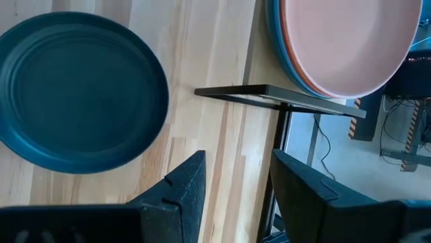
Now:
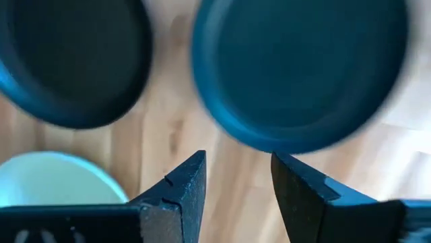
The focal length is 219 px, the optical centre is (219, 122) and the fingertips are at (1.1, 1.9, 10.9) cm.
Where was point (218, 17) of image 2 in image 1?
[15, 56]
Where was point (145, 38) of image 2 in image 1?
out of view
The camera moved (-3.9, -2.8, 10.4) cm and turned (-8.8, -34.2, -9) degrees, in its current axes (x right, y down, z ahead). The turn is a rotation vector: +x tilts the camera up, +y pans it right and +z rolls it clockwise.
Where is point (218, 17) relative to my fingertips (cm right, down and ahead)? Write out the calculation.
Same point in image 1: (15, 56)
Lens distortion: small
Without the rotation = (15, 56) rotated by (8.8, 34.2, 9) degrees = (191, 23)
Parallax in x = 191 - 218 = -27 px
Pixels from centre = 191 - 219 = -28 px
Depth = (focal length · move right - pixels from centre · move ahead) / parallax = (219 · (-3.9) - (-28) · 10.4) / (-27) = (-854.1 - (-291.2)) / (-27) = -562.9 / (-27) = 20.8 cm
Right of the camera = (x - centre x) · depth / focal length = (218 - 219) · 20.8 / 219 = -0.1 cm
Down from the camera = (y - centre y) · depth / focal length = (17 - 122) · 20.8 / 219 = -10.0 cm
From the fingertips = (right, down, depth) - fingertips = (-0.1, -10.0, 20.8) - (1.1, 1.9, 10.9) = (-1.2, -11.9, 9.9) cm
Would the fingertips close on that exact spot? no
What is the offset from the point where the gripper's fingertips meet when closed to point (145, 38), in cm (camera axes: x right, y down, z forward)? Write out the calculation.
Same point in image 1: out of view, so can't triangulate
Depth ≈ 22.1 cm
Right of the camera ≈ -7.6 cm
Down from the camera ≈ -8.6 cm
From the fingertips = (right, down, depth) - fingertips = (-7.6, -8.6, 22.1) - (1.1, 1.9, 10.9) = (-8.7, -10.5, 11.2) cm
Would the fingertips close on that exact spot? no
